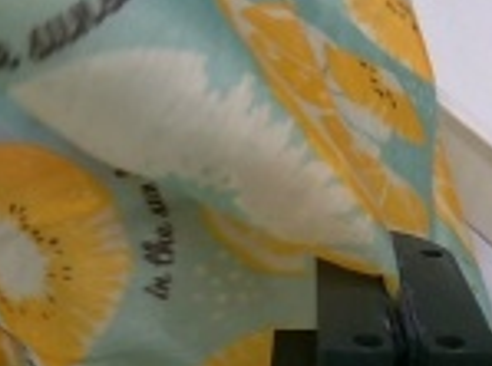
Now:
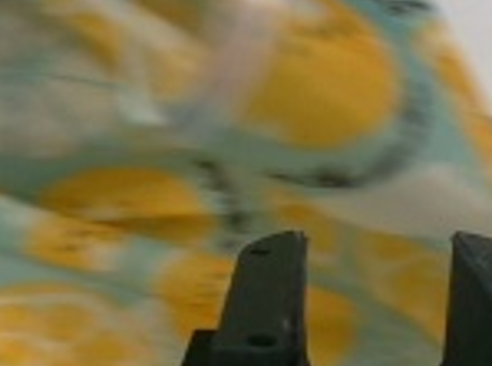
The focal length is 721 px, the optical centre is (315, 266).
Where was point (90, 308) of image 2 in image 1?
out of view
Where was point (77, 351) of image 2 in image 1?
out of view
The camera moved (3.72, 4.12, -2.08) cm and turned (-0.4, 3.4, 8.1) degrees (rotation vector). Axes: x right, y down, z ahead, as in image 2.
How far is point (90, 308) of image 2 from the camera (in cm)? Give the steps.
Same point in image 1: out of view, so can't triangulate
Depth ≈ 17.3 cm
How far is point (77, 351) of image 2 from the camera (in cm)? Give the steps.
Same point in image 1: out of view, so can't triangulate
Depth ≈ 16.7 cm
